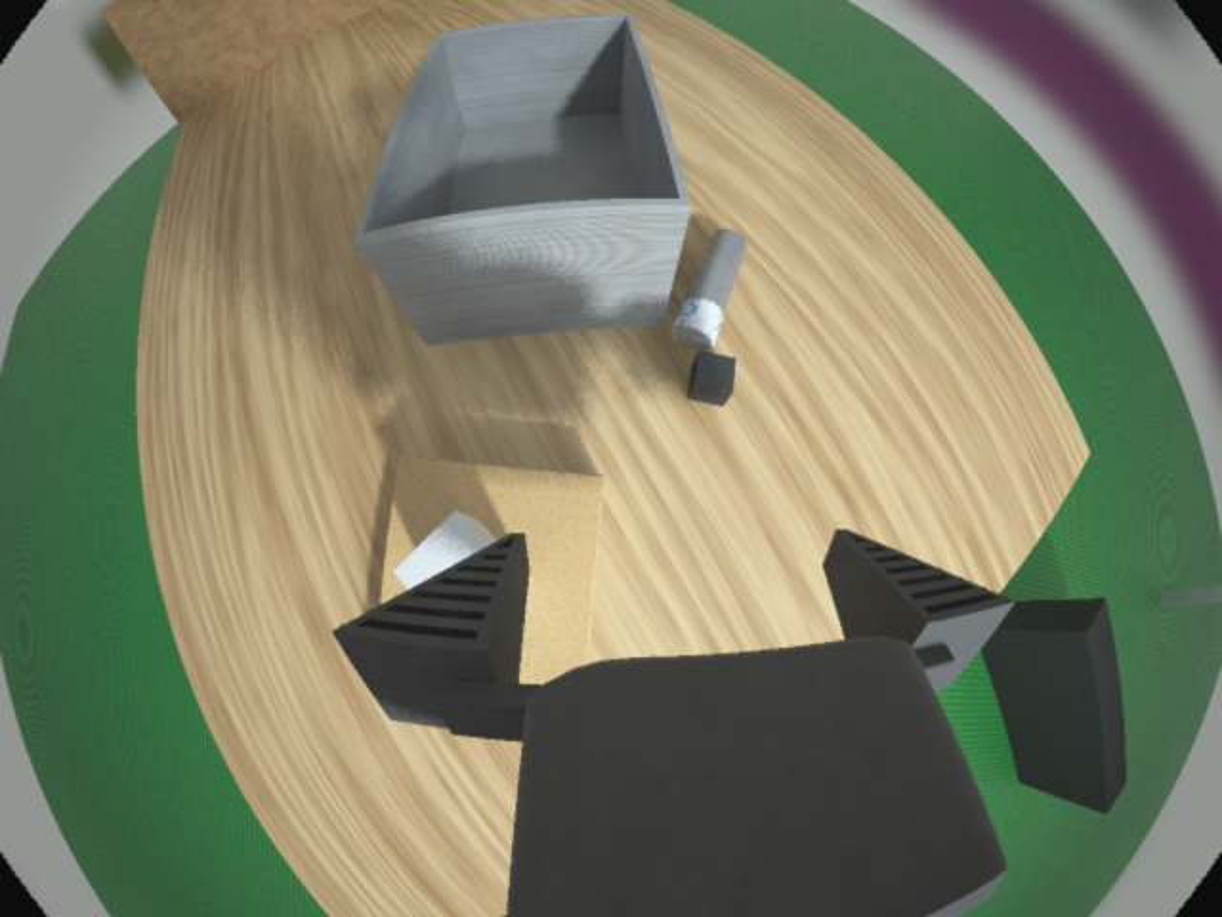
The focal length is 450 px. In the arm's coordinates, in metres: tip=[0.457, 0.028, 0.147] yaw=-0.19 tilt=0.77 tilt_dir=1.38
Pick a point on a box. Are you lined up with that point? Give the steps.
Box: at (505, 509)
Going straight down, the gripper lands at: (656, 558)
Error right in the picture ≈ -0.063 m
Error up in the picture ≈ 0.019 m
Picture right, in the arm's axes = (cos(yaw), sin(yaw)) = (cos(-0.19), sin(-0.19)) = (0.982, -0.189)
Picture up, in the arm's axes = (-sin(yaw), cos(yaw)) = (0.189, 0.982)
Move = error right × picture right + error up × picture up = -0.063 × (0.982, -0.189) + 0.019 × (0.189, 0.982) = (-0.058, 0.031) m
Target = tip + move = (0.457, 0.028) + (-0.058, 0.031) = (0.399, 0.059) m
Distance to move = √((-0.058)² + 0.031²) = 0.066 m
Lined up (within 0.02 m)? 0.066 ≥ 0.02, so no
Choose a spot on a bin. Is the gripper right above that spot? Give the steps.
Bin: at (529, 148)
Going straight down, the gripper lands at: (656, 558)
Error right in the picture ≈ -0.075 m
Error up in the picture ≈ 0.258 m
Picture right, in the arm's axes = (cos(yaw), sin(yaw)) = (cos(-0.19), sin(-0.19)) = (0.982, -0.189)
Picture up, in the arm's axes = (-sin(yaw), cos(yaw)) = (0.189, 0.982)
Move = error right × picture right + error up × picture up = -0.075 × (0.982, -0.189) + 0.258 × (0.189, 0.982) = (-0.025, 0.268) m
Target = tip + move = (0.457, 0.028) + (-0.025, 0.268) = (0.432, 0.296) m
Distance to move = √((-0.025)² + 0.268²) = 0.269 m
Lined up (within 0.02 m)? 0.269 ≥ 0.02, so no
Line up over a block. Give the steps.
Block: at (711, 379)
Going straight down, the gripper lands at: (656, 558)
Error right in the picture ≈ 0.024 m
Error up in the picture ≈ 0.078 m
Picture right, in the arm's axes = (cos(yaw), sin(yaw)) = (cos(-0.19), sin(-0.19)) = (0.982, -0.189)
Picture up, in the arm's axes = (-sin(yaw), cos(yaw)) = (0.189, 0.982)
Move = error right × picture right + error up × picture up = 0.024 × (0.982, -0.189) + 0.078 × (0.189, 0.982) = (0.038, 0.072) m
Target = tip + move = (0.457, 0.028) + (0.038, 0.072) = (0.495, 0.100) m
Distance to move = √(0.038² + 0.072²) = 0.081 m
Lined up already (within 0.02 m)? 0.081 ≥ 0.02, so no
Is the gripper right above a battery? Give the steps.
Battery: at (711, 291)
Going straight down, the gripper lands at: (656, 558)
Error right in the picture ≈ 0.027 m
Error up in the picture ≈ 0.123 m
Picture right, in the arm's axes = (cos(yaw), sin(yaw)) = (cos(-0.19), sin(-0.19)) = (0.982, -0.189)
Picture up, in the arm's axes = (-sin(yaw), cos(yaw)) = (0.189, 0.982)
Move = error right × picture right + error up × picture up = 0.027 × (0.982, -0.189) + 0.123 × (0.189, 0.982) = (0.050, 0.116) m
Target = tip + move = (0.457, 0.028) + (0.050, 0.116) = (0.507, 0.144) m
Distance to move = √(0.050² + 0.116²) = 0.126 m
Lined up (within 0.02 m)? 0.126 ≥ 0.02, so no
